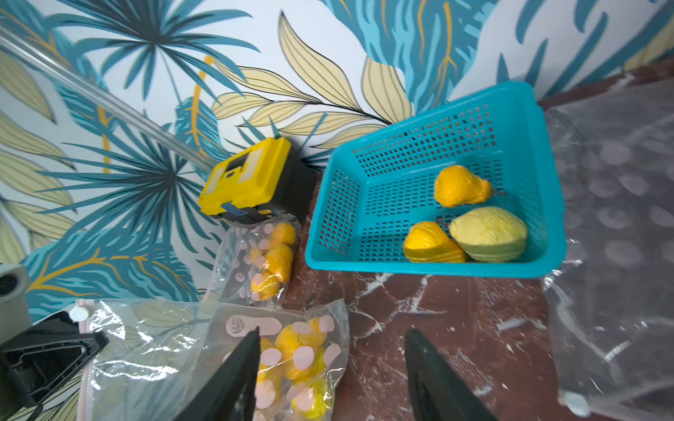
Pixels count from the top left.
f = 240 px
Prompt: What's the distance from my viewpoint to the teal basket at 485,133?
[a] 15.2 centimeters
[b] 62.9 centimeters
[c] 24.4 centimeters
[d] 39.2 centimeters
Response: d

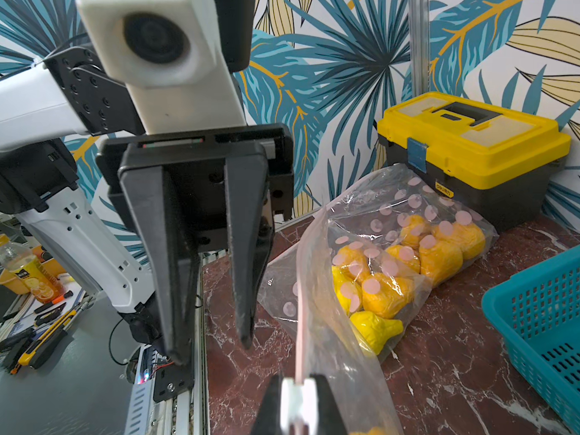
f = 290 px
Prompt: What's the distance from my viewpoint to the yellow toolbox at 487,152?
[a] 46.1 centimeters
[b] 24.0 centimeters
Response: a

